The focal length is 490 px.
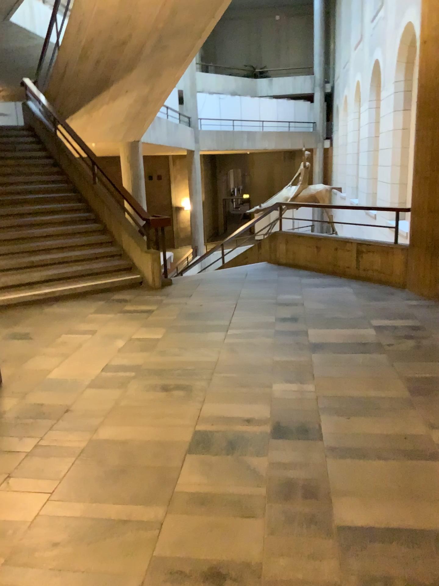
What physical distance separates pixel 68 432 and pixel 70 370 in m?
0.98

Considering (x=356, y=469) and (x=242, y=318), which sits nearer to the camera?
(x=356, y=469)

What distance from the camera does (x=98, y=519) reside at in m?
2.22

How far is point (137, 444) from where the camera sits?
281 centimetres

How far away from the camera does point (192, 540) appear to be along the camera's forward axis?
207 centimetres

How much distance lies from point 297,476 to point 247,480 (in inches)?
10.0

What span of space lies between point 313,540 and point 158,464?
929mm

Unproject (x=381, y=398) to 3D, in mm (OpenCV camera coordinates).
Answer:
(1074, 734, 3217)

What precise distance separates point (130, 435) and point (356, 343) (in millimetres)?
2157

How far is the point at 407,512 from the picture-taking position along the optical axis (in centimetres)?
217

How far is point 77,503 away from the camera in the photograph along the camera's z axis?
2330 mm

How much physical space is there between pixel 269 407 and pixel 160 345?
148cm

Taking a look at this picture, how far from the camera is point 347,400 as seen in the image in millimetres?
3199

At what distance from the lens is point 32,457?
8.90ft

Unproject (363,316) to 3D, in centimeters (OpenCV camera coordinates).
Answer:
(145, 29, 490)

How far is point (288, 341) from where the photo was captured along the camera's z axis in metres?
4.31

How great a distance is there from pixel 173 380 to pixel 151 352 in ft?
2.01

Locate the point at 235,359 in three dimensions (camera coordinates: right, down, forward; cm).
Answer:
(14, 59, 397)

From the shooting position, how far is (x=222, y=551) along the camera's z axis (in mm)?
1999
